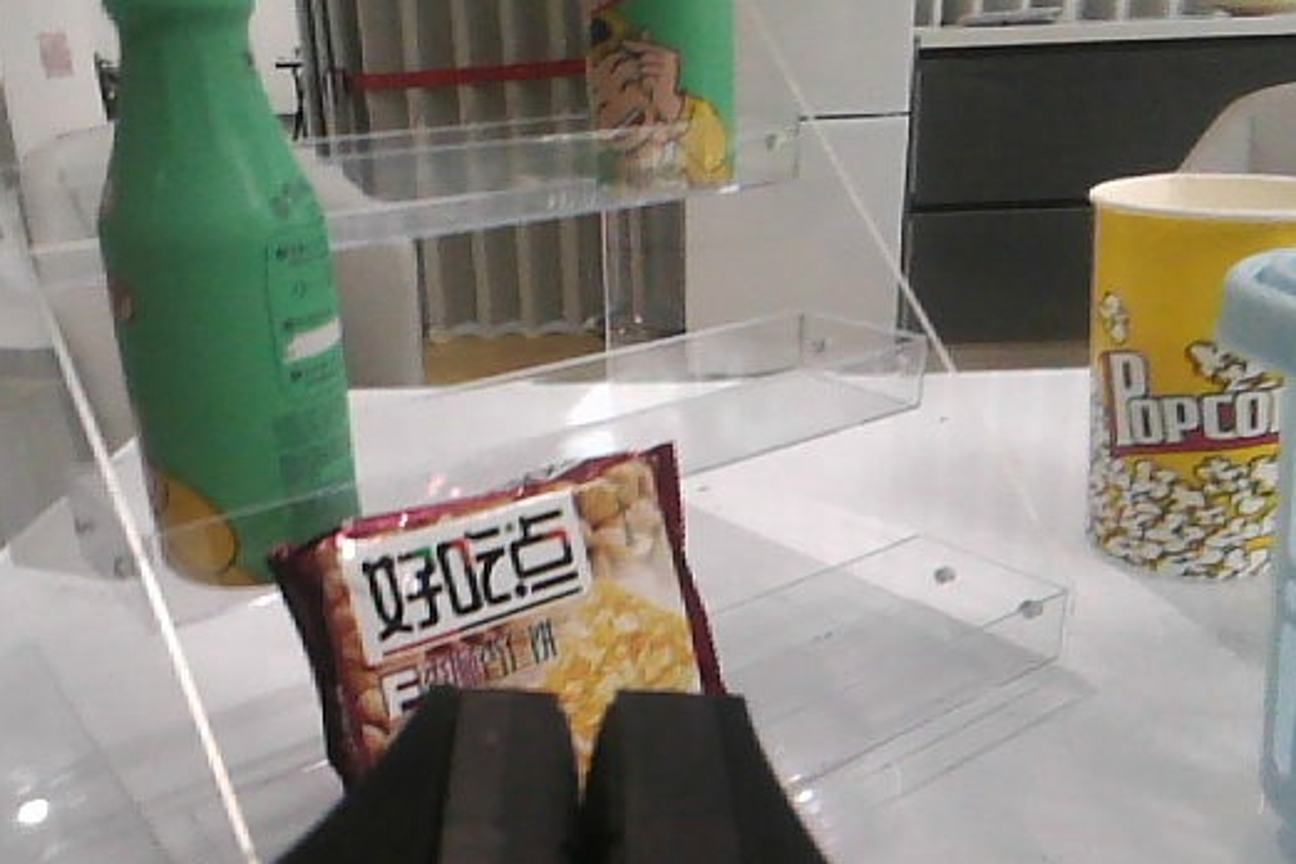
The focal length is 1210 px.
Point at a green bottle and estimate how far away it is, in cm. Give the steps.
Location: (214, 227)
Endpoints: (111, 290), (329, 252)
Span in the image = sqrt((329 - 111)^2 + (290 - 252)^2) = 221 px
Actual span: about 6.3 cm
Depth = focal length * actual span / span in the image = 1210 * 6.3 / 221 = 34.5 cm
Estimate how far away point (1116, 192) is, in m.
0.584
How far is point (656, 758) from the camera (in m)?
0.101
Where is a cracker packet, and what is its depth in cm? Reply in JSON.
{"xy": [549, 582], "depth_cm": 38.1}
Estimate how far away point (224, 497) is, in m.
0.369
